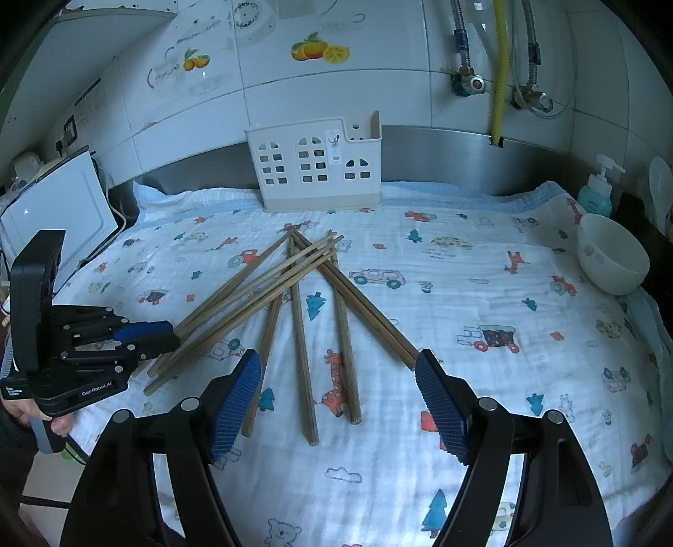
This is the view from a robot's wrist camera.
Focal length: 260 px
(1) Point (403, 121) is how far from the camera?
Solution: 37.4 cm
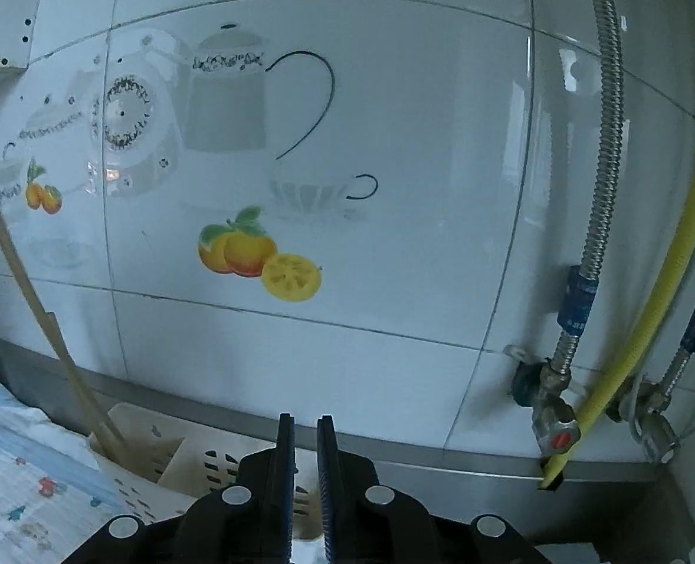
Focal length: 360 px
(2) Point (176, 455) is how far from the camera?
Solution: 24.1 cm
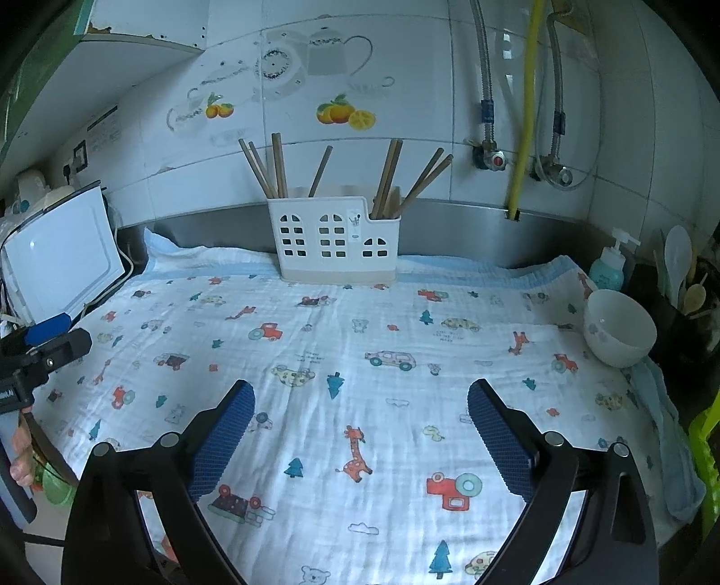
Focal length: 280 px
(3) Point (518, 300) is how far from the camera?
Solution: 38.5 cm
